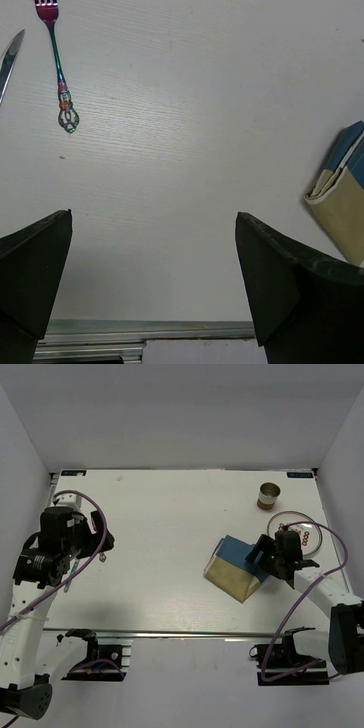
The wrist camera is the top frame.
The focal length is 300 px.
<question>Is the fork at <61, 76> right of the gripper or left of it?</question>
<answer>left</answer>
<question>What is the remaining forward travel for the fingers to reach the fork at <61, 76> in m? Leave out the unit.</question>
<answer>0.26</answer>
